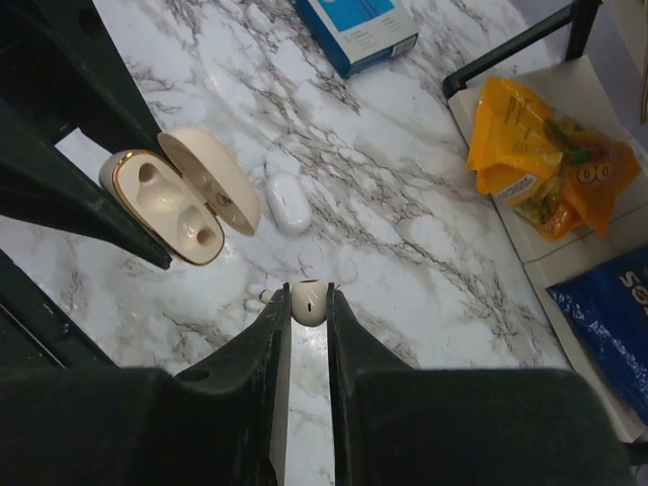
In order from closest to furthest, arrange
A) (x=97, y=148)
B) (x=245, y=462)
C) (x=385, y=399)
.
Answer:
(x=385, y=399)
(x=245, y=462)
(x=97, y=148)

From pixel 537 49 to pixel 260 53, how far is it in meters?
0.414

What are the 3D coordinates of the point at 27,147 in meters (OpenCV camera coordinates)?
(-0.095, -0.031, 0.125)

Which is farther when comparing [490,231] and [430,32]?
[430,32]

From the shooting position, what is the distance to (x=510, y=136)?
0.438 m

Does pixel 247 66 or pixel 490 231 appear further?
pixel 490 231

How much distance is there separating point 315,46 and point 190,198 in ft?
1.321

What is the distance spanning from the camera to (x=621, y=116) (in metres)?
0.586

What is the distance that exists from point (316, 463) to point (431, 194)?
1.069 ft

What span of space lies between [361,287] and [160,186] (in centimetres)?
31.7

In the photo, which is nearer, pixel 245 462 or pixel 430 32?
pixel 245 462

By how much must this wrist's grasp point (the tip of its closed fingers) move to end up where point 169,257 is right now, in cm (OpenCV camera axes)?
(-5.8, -1.4, 1.4)

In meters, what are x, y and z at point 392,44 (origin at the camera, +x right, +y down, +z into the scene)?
(0.079, -0.243, 0.478)

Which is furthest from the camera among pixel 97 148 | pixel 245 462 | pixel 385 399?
pixel 97 148

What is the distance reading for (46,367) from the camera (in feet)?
1.152

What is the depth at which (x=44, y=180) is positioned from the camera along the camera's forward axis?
0.423 ft

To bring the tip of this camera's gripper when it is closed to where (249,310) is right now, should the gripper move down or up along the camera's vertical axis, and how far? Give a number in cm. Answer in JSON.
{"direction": "down", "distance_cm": 4.7}

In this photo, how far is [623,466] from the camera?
0.029m

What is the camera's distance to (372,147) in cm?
47.9

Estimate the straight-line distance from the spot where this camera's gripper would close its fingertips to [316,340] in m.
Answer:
0.280

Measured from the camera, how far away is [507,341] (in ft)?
1.558

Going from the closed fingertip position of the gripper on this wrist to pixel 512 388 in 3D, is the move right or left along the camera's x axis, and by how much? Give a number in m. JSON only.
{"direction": "right", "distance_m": 0.021}

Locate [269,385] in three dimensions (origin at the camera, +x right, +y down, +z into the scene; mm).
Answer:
(-12, 29, 81)

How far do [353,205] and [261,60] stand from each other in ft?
0.663

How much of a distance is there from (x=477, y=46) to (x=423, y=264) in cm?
33.1

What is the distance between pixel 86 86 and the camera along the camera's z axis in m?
0.140

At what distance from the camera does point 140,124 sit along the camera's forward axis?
148 mm
